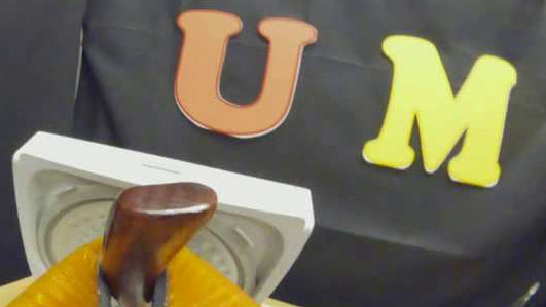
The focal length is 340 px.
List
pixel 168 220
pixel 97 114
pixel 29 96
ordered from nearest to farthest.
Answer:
pixel 168 220, pixel 29 96, pixel 97 114

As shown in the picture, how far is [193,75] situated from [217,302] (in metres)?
0.671

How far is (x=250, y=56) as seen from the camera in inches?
27.40

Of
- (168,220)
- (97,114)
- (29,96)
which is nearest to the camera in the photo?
(168,220)

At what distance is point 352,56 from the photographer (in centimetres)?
67.3

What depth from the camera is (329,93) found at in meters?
0.686

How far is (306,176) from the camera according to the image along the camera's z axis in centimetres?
70.7

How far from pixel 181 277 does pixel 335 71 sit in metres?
0.642

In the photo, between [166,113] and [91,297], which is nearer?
[91,297]

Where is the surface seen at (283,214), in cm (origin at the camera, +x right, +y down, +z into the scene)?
(0.8, 4.0, 19.6)

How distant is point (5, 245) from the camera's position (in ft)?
2.223

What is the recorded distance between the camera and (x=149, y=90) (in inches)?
28.40

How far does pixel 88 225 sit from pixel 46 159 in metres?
0.064

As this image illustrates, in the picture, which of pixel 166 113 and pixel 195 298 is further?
pixel 166 113

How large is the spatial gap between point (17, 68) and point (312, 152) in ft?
2.349

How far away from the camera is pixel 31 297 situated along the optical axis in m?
0.075

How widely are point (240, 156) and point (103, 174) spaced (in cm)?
54.7

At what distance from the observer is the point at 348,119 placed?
68.8 cm

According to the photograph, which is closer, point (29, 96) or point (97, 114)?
point (29, 96)

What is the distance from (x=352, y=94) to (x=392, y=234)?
1.139ft

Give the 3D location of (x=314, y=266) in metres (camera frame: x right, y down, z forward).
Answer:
(0.116, 0.285, 0.716)

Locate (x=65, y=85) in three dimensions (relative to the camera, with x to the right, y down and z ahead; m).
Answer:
(-0.543, -0.203, 0.730)

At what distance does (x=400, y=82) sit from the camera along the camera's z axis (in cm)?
66.9
